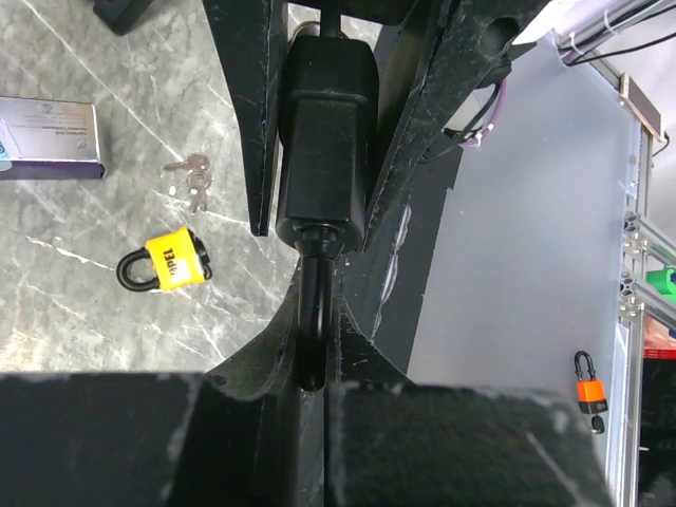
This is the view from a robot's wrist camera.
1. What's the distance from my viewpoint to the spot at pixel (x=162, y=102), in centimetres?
~37.7 centimetres
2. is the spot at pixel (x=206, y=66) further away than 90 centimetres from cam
no
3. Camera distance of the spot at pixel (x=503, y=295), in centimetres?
~54.3 centimetres
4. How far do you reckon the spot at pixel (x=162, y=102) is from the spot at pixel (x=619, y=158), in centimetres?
~77.4 centimetres
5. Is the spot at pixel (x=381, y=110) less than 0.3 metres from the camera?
yes
